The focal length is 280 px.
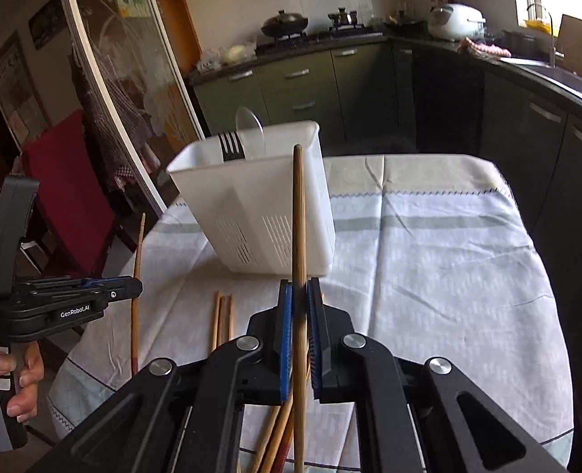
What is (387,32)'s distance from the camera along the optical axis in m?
1.360

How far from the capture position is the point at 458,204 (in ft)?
1.090

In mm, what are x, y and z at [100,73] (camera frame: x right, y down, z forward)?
(-648, -539, 649)

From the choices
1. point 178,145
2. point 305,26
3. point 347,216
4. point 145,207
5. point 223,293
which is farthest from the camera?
point 145,207

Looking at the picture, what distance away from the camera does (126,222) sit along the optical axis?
1979 millimetres

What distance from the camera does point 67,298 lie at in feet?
0.442

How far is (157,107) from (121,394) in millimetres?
1325

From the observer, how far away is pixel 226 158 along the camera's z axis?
0.931ft

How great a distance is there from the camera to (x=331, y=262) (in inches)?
11.88

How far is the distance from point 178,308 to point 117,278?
4.85 inches

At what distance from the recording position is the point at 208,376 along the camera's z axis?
0.221 ft

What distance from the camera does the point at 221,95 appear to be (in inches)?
59.51

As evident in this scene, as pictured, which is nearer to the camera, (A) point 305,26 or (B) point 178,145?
(B) point 178,145

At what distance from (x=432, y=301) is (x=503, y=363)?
0.337ft

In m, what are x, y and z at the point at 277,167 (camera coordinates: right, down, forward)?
(-0.010, -0.053, 0.210)

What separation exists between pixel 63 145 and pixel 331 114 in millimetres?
1533

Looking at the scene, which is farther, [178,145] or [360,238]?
[178,145]

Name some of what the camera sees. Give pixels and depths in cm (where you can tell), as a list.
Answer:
- lighter wooden chopstick (299, 213)
- holder (261, 213): 25.3 cm
